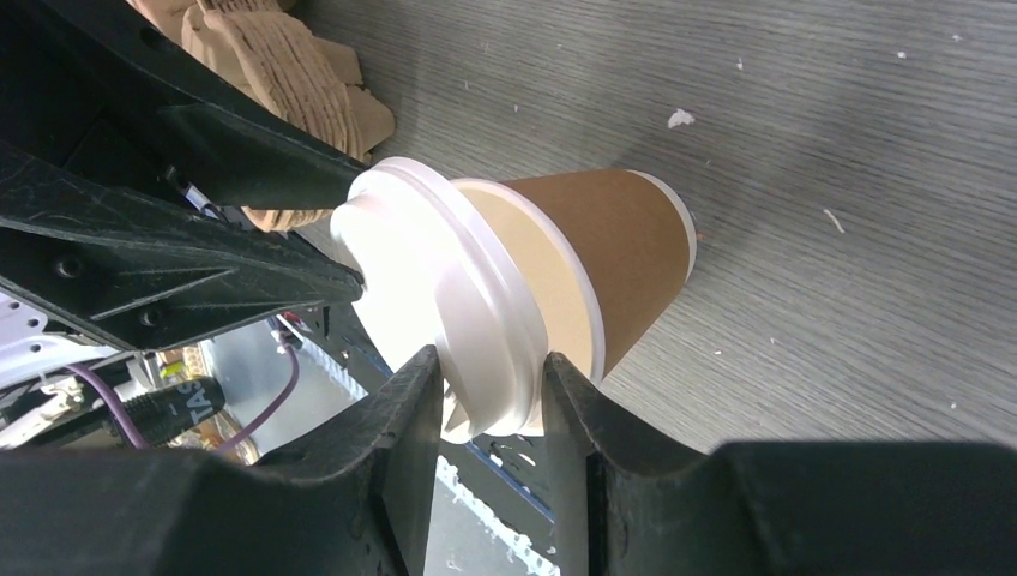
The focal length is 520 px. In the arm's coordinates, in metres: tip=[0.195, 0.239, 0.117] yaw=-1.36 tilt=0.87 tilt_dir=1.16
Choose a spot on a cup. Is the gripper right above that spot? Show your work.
Cup: at (606, 257)
Going straight down, the gripper lands at: (667, 264)
Error right in the picture ~ 0.014 m (measured parallel to the ground, though from here the point appears left of the landing spot)
Error up in the picture ~ 0.025 m
Picture right, in the arm's axes = (cos(yaw), sin(yaw)) = (cos(-1.36), sin(-1.36)) = (0.209, -0.978)
Picture up, in the arm's axes = (-sin(yaw), cos(yaw)) = (0.978, 0.209)
Move = error right * picture right + error up * picture up = 0.014 * (0.209, -0.978) + 0.025 * (0.978, 0.209) = (0.027, -0.008) m
Target = tip + move = (0.195, 0.239) + (0.027, -0.008) = (0.222, 0.231) m
Length of the move = sqrt(0.027**2 + (-0.008)**2) = 0.028 m
Lined up (within 0.02 m)? 0.028 >= 0.02, so no
